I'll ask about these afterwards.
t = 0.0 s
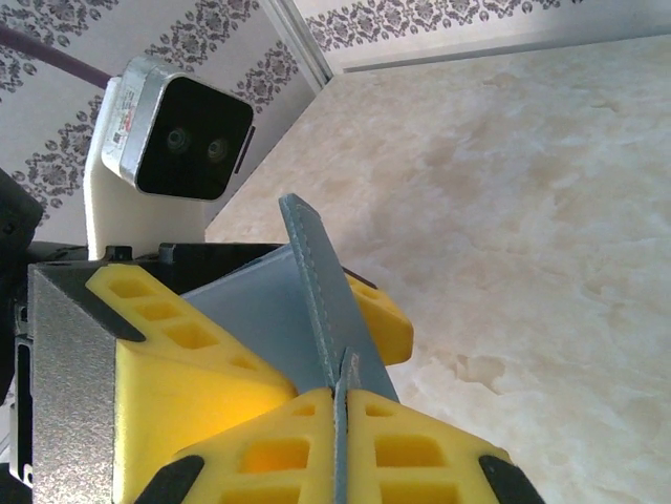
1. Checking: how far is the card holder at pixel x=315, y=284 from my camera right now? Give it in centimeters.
Around 10.5 centimeters.
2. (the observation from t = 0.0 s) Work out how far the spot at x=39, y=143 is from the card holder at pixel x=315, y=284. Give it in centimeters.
Roughly 63.6 centimeters in a straight line.
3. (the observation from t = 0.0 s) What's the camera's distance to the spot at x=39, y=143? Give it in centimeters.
Roughly 56.6 centimeters from the viewpoint.
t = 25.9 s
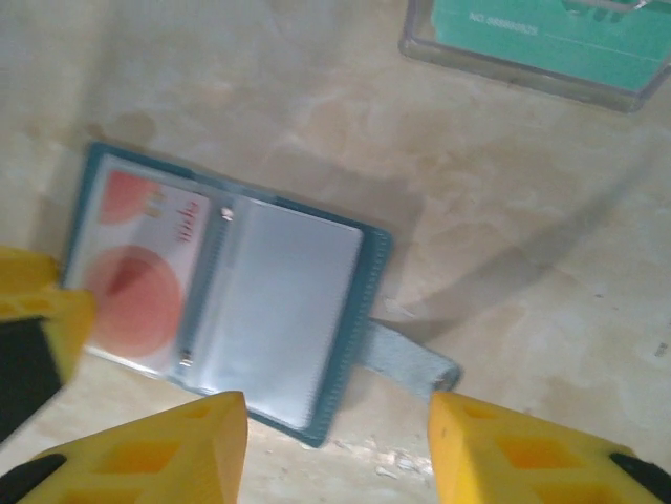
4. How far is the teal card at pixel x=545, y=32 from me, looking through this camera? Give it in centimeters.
15.6 centimeters from the camera.
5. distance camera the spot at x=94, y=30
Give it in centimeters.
It's 21.2 centimeters away.
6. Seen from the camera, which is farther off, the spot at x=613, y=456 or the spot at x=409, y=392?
The spot at x=409, y=392, by depth.
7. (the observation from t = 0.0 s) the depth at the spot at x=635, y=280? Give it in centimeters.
I'd say 30.9 centimeters.
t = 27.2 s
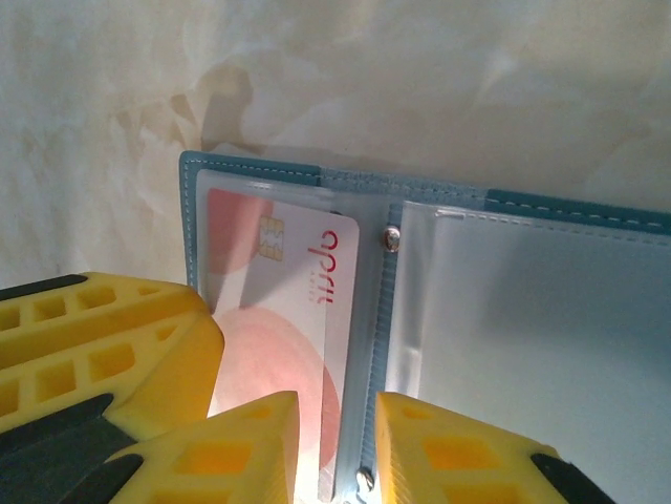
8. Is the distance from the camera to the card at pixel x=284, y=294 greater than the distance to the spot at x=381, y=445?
Yes
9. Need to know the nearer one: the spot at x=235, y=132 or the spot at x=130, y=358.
Pretty sure it's the spot at x=130, y=358.
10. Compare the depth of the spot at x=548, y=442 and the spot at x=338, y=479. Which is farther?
Looks like the spot at x=338, y=479.
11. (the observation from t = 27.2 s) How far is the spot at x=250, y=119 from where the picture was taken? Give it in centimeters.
Estimated at 12.5 centimeters.
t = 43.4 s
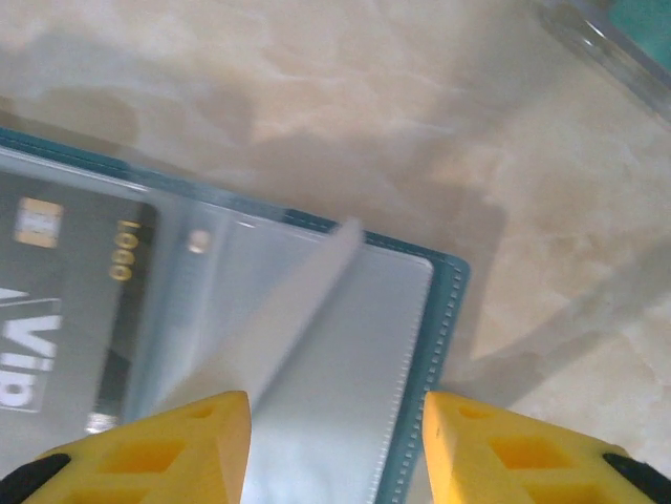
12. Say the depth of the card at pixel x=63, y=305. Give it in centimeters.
The camera is 10.2 centimeters from the card at pixel x=63, y=305.
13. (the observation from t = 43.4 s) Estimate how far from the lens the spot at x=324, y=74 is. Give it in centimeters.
Maybe 11.9 centimeters.
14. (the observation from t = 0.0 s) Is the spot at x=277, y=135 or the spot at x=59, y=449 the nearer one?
The spot at x=59, y=449 is nearer.
